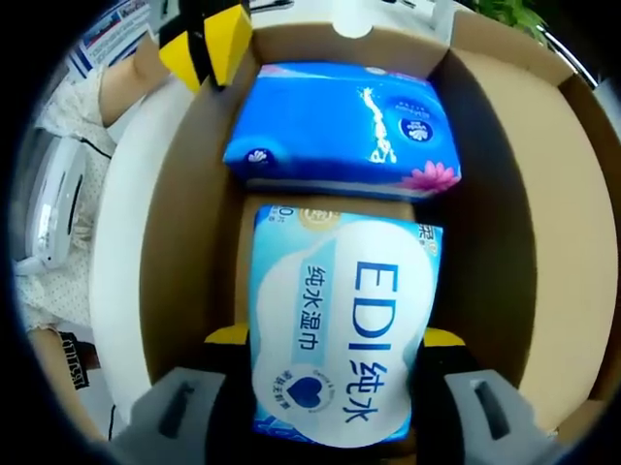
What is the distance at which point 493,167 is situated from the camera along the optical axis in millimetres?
76

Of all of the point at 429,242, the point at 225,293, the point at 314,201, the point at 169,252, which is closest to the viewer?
the point at 169,252

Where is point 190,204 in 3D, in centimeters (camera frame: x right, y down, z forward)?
(-6.3, -1.4, 7.8)

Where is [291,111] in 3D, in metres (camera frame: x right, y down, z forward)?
(-0.020, -0.069, 0.097)

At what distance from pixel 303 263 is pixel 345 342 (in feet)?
0.121

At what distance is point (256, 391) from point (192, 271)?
0.064 metres

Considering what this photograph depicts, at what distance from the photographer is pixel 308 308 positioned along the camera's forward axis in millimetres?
77

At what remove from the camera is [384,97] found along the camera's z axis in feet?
0.326

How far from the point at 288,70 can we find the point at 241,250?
13.3 centimetres

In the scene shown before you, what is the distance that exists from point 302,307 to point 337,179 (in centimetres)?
7.1

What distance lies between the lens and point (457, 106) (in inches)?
3.74

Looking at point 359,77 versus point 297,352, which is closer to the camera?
point 297,352

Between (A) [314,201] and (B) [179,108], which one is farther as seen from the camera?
(B) [179,108]

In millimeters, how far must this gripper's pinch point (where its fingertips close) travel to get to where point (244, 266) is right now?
77

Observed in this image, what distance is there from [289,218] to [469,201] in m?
0.101

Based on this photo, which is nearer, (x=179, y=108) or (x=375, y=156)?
(x=375, y=156)

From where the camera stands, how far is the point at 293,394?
66 mm

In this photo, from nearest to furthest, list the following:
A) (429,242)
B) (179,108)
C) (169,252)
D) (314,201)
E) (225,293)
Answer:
(169,252), (429,242), (225,293), (314,201), (179,108)

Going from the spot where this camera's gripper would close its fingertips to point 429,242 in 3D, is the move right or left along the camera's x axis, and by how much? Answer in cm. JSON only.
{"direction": "right", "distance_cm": 3.6}

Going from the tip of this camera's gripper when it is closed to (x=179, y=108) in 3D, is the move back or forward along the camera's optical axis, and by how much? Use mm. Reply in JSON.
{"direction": "forward", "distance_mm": 45}

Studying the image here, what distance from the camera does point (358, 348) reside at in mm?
73

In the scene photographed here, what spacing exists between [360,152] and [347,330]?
0.268ft

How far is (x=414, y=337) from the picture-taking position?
2.97 inches

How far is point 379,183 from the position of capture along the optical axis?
11.1 centimetres

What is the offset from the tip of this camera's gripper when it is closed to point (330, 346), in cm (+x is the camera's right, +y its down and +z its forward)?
(-1.0, -1.1, -5.5)

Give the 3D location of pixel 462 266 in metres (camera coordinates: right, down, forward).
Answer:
(0.081, 0.019, 0.103)

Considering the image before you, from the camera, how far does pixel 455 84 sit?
91 mm
